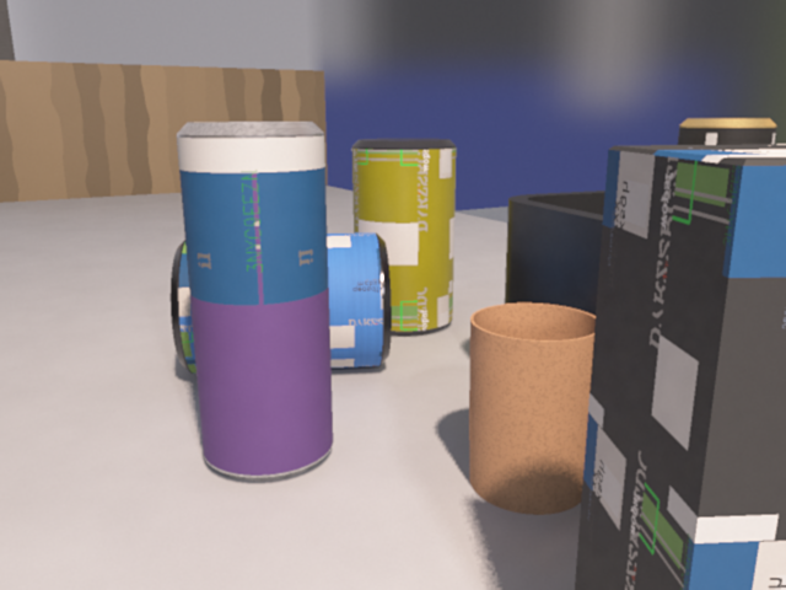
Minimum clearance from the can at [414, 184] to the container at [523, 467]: 15 centimetres
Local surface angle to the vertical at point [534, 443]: 1°
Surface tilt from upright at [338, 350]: 30°
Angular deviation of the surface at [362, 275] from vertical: 34°
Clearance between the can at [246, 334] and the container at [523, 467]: 6 centimetres
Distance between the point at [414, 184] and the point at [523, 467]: 21 centimetres
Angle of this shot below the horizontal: 15°
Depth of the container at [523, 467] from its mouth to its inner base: 6 centimetres
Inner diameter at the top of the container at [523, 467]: 4 centimetres
